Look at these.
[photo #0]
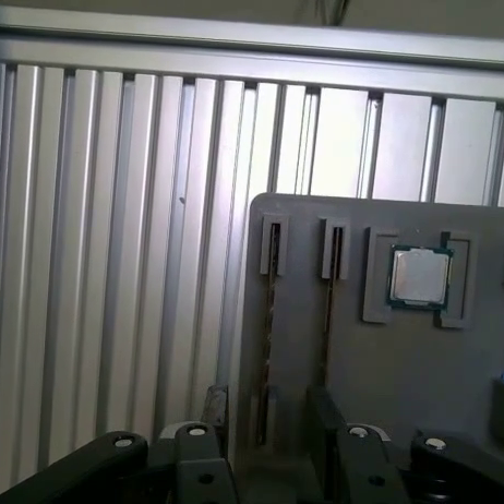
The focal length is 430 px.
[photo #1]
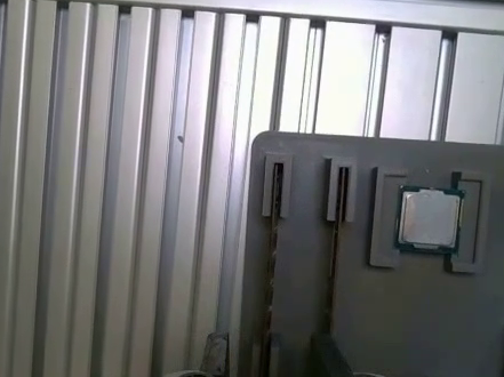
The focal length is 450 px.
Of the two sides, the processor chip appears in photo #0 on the right.
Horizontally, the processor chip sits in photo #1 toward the right.
